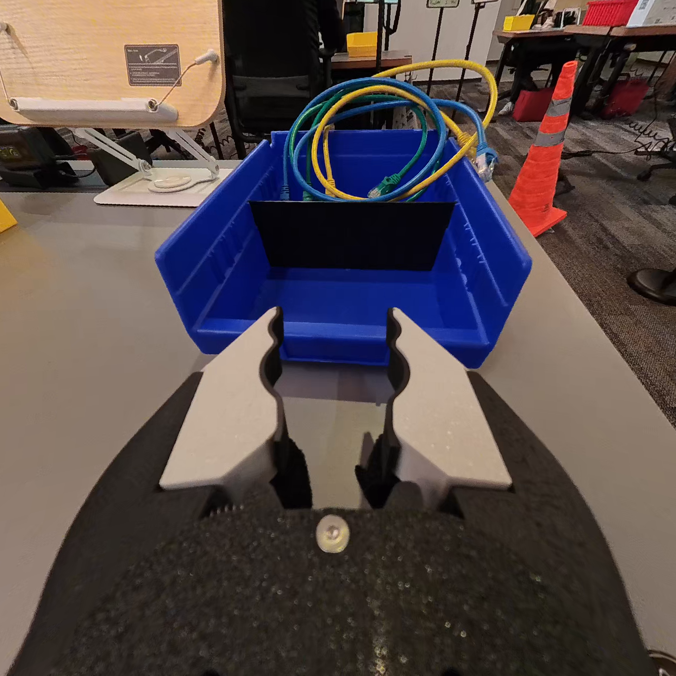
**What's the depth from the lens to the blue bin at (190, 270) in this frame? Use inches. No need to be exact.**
8 inches

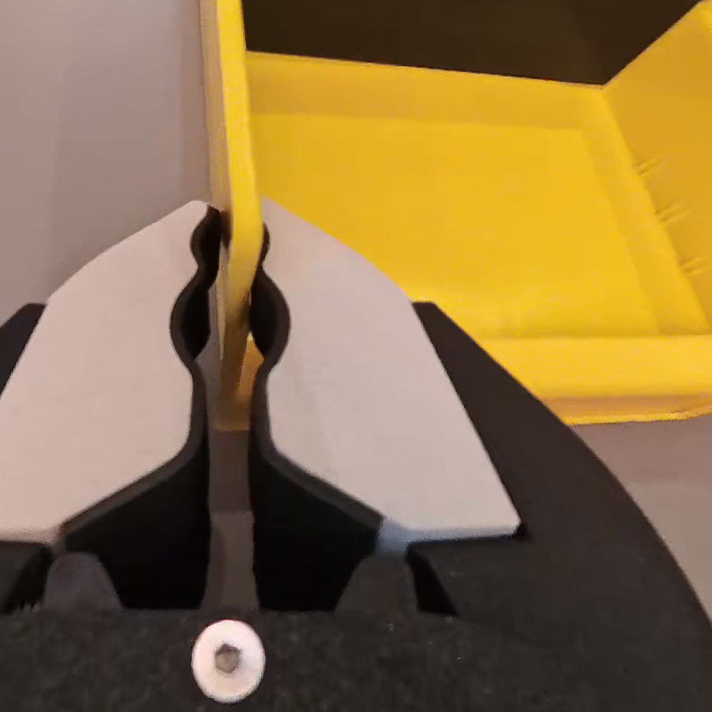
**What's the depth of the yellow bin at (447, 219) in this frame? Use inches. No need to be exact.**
9 inches

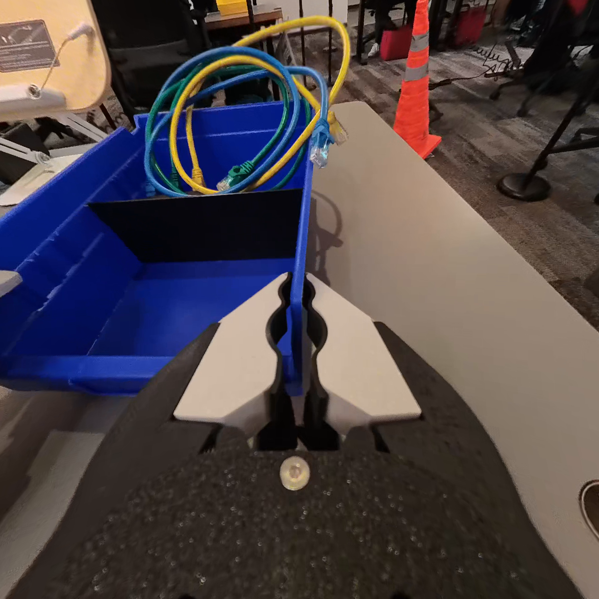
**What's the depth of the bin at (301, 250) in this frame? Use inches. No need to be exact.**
5 inches

